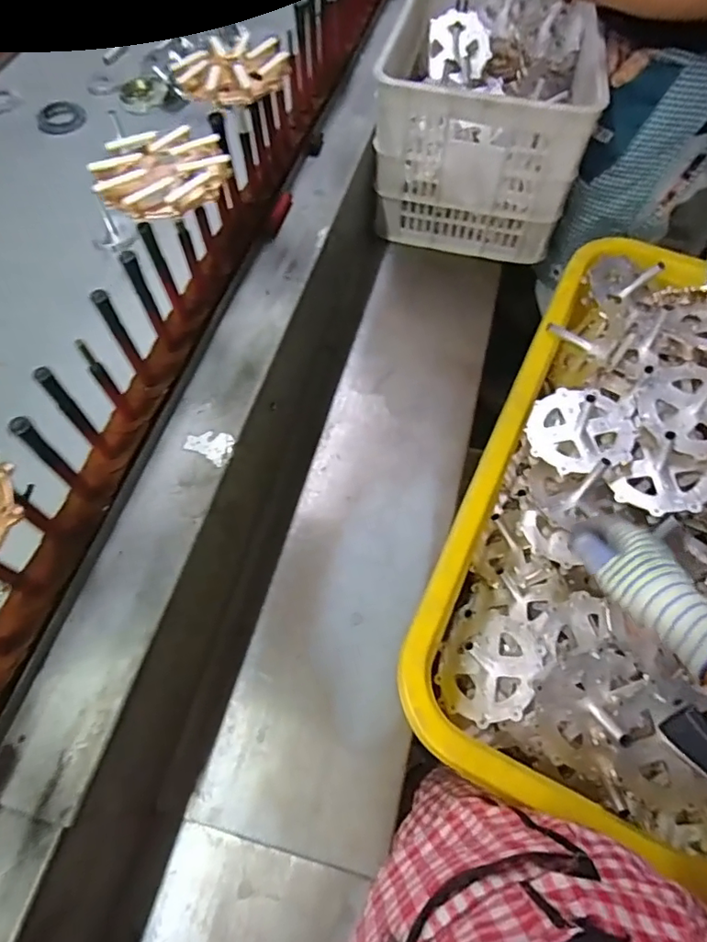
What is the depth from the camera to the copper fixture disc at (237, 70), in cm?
63.0
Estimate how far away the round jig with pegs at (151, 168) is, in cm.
54.5
